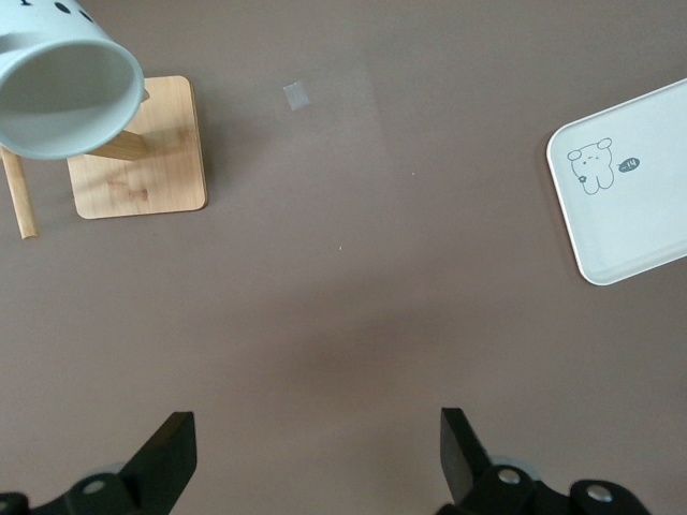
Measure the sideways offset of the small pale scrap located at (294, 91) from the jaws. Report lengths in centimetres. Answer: left by 5.4 cm
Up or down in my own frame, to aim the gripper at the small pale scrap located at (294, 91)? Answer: up
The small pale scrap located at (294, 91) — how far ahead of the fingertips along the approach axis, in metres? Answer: 0.363 m
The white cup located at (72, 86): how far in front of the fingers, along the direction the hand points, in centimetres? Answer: 8.9 cm
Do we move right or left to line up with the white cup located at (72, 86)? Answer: left
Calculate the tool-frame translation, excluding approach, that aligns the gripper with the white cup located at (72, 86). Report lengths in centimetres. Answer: left by 14.9 cm, then up by 15.7 cm
